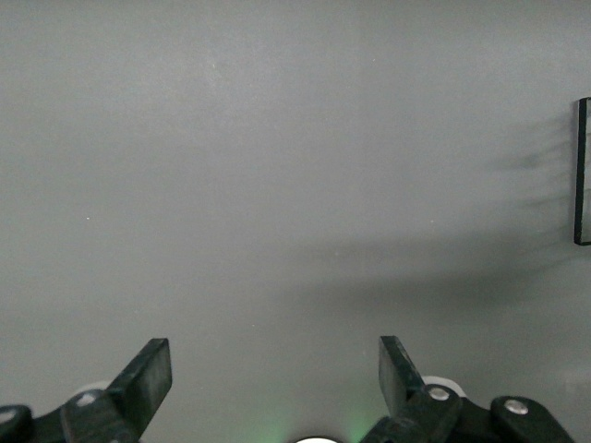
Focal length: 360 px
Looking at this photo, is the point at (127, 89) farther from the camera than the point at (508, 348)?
no
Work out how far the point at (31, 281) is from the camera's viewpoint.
The camera is 22.7 inches from the point at (31, 281).
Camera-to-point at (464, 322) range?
About 23.5 inches.
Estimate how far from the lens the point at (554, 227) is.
That's 22.2 inches.
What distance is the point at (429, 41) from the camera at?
Roughly 19.9 inches.
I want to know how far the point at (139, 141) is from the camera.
It's 20.9 inches away.
